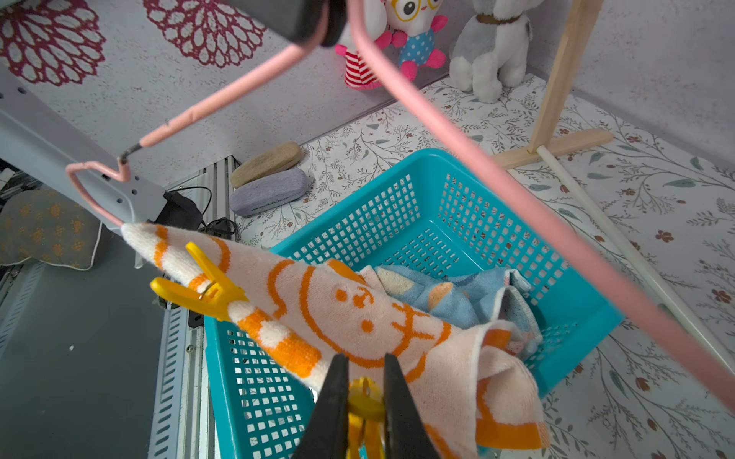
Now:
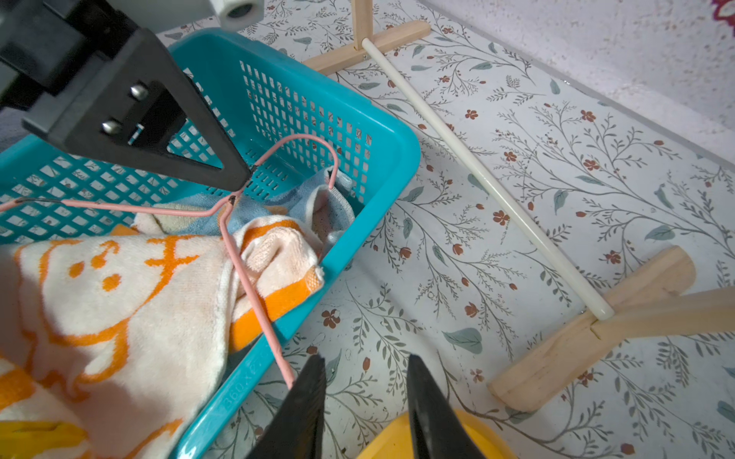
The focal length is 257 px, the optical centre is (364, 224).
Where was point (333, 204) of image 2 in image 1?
[511, 302]
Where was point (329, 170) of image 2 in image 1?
[510, 271]
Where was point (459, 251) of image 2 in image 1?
[645, 388]
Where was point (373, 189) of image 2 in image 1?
[554, 301]
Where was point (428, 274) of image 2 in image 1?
[604, 399]
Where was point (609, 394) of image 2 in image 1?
out of view
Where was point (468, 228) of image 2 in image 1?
[657, 365]
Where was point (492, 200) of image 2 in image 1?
[693, 341]
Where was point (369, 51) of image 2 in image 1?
[544, 157]
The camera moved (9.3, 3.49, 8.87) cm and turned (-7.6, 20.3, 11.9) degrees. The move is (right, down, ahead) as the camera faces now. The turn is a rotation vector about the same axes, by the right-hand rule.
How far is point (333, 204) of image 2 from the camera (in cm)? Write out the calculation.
Match in image 1: (511, 302)
Lens distortion: small
Without the rotation = (511, 302) rotated by (7.6, -20.3, -11.9) degrees = (413, 240)
Disparity in x = 413 - 333 = 80 px
Pixels from centre = 413 - 364 = 49 px
Depth = (focal length · move right - pixels from centre · move ahead) / disparity = (257 · 9.3 - 49 · 8.87) / 80 = (2390.1 - 434.63) / 80 = 1955.47 / 80 = 24.4 cm
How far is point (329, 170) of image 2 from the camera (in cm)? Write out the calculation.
Match in image 1: (510, 271)
Lens distortion: small
Without the rotation = (510, 271) rotated by (7.6, -20.3, -11.9) degrees = (408, 214)
Disparity in x = 408 - 329 = 79 px
Pixels from centre = 408 - 364 = 44 px
Depth = (focal length · move right - pixels from centre · move ahead) / disparity = (257 · 9.3 - 44 · 8.87) / 79 = (2390.1 - 390.28) / 79 = 1999.82 / 79 = 25.3 cm
